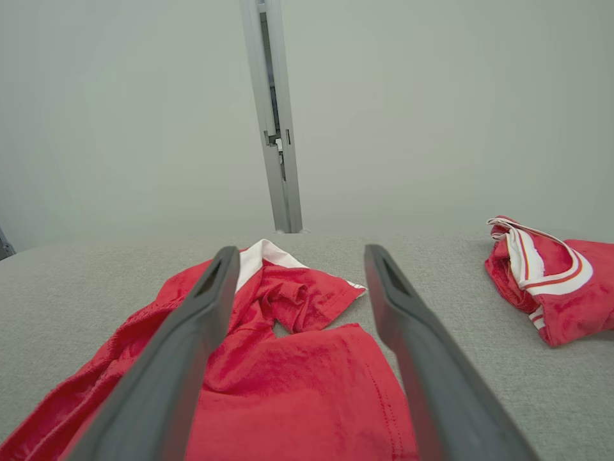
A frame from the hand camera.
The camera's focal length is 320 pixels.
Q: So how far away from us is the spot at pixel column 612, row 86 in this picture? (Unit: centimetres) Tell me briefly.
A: The spot at pixel column 612, row 86 sits about 62.2 centimeters away.
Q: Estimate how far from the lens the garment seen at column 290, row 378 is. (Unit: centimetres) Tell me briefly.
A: Estimated at 24.6 centimeters.
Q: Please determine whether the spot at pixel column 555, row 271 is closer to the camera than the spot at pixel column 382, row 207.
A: Yes.
